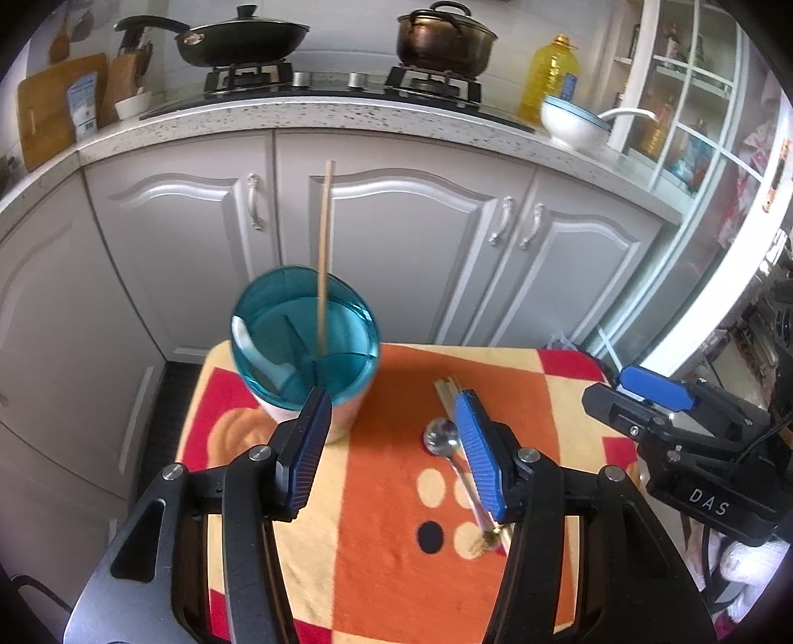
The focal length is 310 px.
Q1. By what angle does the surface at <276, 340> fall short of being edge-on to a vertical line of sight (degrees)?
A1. about 42°

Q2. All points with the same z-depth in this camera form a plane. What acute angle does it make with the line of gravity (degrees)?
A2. about 47°

